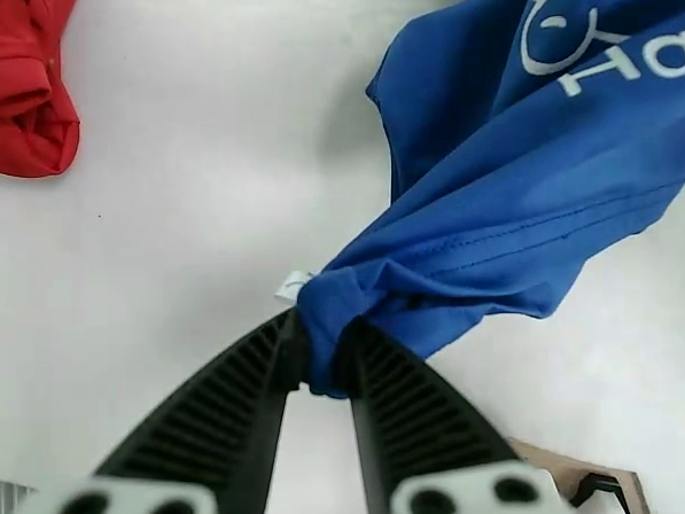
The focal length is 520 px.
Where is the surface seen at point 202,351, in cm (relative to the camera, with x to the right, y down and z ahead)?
(-7.6, 5.1, 28.1)

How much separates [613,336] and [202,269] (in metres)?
0.21

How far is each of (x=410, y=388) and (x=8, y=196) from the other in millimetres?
269

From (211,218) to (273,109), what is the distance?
0.209 feet

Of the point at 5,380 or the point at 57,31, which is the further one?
the point at 5,380

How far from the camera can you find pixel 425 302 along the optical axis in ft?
0.47

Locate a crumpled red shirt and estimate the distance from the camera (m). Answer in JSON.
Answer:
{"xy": [24, 80], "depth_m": 0.228}

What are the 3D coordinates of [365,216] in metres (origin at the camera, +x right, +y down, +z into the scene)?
(0.011, -0.020, 0.256)

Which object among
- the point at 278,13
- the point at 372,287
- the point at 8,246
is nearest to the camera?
the point at 372,287

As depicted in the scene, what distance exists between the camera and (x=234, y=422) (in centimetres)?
9.4

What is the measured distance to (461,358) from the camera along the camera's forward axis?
0.862ft

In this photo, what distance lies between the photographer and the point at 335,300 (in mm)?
128

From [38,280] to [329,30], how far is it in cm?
20.5

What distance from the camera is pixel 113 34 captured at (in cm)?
25.6

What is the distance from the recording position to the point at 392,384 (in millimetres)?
104

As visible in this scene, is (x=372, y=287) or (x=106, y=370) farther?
(x=106, y=370)

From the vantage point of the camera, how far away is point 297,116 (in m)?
0.25

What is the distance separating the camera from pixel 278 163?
257 millimetres
